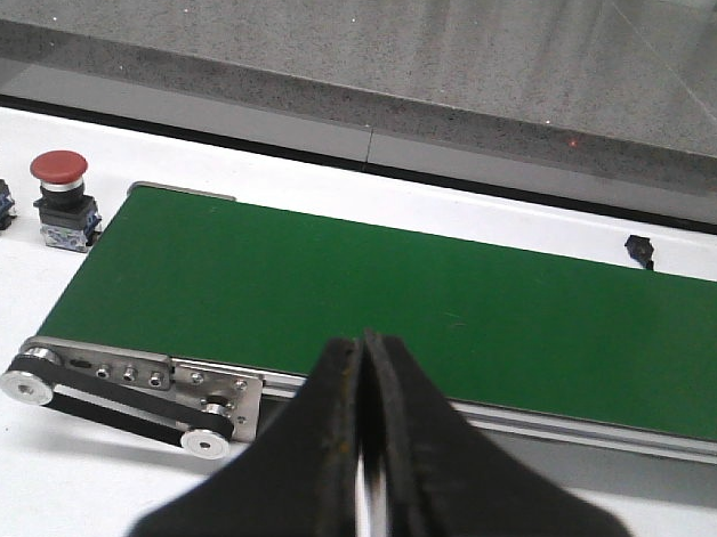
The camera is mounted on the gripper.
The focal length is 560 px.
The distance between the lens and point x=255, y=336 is 339 millimeters.
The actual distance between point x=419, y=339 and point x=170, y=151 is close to 368 millimeters.
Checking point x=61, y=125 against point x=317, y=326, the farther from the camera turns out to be point x=61, y=125.
